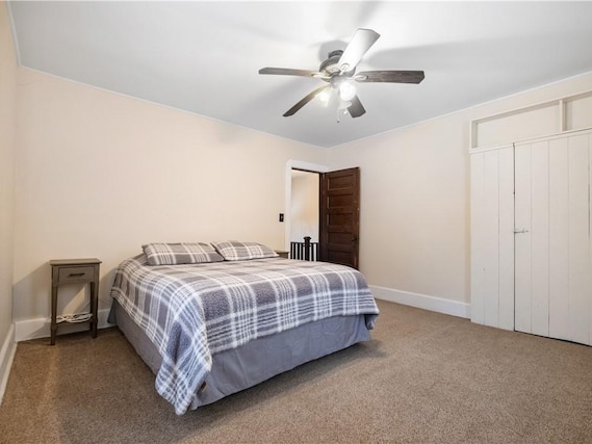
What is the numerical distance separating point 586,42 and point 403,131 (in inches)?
78.9

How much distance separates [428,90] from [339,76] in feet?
4.18

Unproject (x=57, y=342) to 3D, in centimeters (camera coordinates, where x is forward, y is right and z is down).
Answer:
(262, -210, 107)

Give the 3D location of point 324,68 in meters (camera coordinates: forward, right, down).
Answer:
(2.27, 0.22, -1.20)

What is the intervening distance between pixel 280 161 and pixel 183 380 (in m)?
3.50

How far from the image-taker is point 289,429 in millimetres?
1511

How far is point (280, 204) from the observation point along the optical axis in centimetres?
453

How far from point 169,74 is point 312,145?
2675 millimetres

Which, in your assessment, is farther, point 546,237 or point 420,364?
point 546,237

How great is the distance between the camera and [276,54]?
245 centimetres

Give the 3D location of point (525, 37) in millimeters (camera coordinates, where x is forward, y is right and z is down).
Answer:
(2188, 1760, -1408)

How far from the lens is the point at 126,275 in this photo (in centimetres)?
270

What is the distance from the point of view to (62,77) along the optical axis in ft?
9.43

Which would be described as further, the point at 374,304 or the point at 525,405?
the point at 374,304

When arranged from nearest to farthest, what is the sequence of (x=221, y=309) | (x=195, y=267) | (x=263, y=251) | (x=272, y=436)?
(x=272, y=436), (x=221, y=309), (x=195, y=267), (x=263, y=251)

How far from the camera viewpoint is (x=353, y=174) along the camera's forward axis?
4630 mm

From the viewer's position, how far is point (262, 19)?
205 cm

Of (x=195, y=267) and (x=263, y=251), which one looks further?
(x=263, y=251)

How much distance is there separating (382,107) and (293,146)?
1.67 meters

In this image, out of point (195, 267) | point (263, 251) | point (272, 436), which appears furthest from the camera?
point (263, 251)

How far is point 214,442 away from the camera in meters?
1.43

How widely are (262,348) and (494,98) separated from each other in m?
3.52

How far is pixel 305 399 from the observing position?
1.78 m
